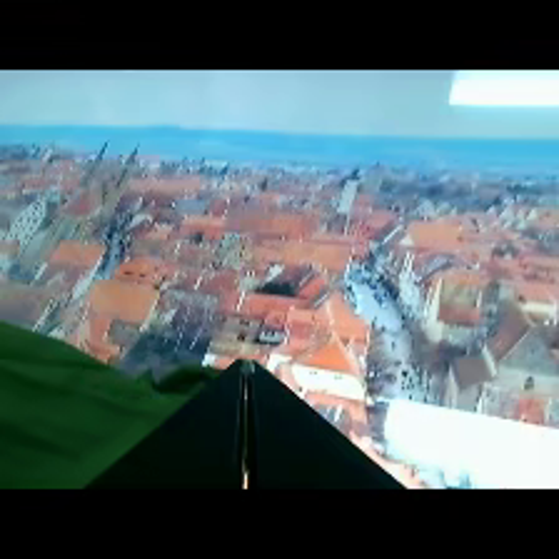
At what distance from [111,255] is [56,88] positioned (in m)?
0.40

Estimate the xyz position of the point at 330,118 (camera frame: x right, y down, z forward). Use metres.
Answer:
(0.126, -0.275, 0.820)

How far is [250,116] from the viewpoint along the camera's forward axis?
2.829 ft

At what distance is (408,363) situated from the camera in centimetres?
57.0

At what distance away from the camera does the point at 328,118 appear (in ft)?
2.69

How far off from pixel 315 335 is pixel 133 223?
32.8cm

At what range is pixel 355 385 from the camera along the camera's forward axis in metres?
0.57

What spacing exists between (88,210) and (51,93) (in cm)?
29.1

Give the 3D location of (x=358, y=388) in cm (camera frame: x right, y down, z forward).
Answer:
(11.4, 7.7, 56.5)

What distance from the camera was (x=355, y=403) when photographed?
0.56 metres

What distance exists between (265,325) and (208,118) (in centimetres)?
40.9

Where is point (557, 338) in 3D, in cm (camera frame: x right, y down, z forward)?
(29.9, 2.6, 54.6)

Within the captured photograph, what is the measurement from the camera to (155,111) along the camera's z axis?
3.008 ft

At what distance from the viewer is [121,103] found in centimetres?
93.8

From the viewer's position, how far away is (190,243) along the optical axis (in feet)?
2.45

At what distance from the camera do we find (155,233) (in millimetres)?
771

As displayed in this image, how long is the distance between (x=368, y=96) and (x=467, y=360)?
43.0cm

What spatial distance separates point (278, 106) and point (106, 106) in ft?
0.98
